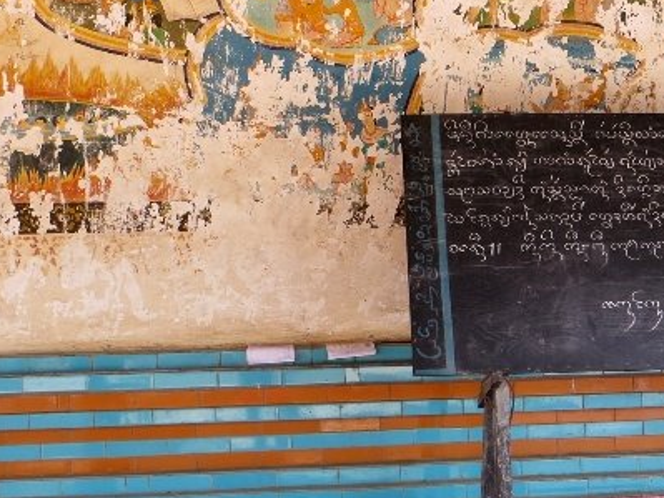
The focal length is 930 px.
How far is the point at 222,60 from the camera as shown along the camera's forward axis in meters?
4.51

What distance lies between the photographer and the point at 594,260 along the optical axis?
12.5 feet

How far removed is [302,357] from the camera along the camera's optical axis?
446cm

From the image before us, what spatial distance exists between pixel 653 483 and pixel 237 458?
2037 mm

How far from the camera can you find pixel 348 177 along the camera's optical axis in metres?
4.51

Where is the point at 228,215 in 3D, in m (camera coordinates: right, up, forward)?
(-0.49, 0.16, 4.48)

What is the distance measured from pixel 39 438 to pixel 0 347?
47 cm

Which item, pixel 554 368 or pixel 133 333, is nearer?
pixel 554 368

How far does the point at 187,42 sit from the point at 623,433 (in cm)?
287

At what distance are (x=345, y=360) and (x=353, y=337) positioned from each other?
12 cm

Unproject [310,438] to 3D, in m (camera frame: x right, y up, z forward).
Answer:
(-0.10, -0.91, 4.44)

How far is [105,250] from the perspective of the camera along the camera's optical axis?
4.45 metres

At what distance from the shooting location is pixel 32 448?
173 inches

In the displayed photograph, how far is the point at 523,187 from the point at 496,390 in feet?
2.85

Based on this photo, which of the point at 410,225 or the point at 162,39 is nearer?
the point at 410,225

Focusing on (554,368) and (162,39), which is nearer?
(554,368)

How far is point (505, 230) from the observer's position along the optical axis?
12.5 feet

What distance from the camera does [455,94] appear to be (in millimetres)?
4551

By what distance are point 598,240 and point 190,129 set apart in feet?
6.49

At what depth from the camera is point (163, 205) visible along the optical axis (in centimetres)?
447

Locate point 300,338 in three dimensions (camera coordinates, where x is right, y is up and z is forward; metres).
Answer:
(-0.15, -0.44, 4.50)
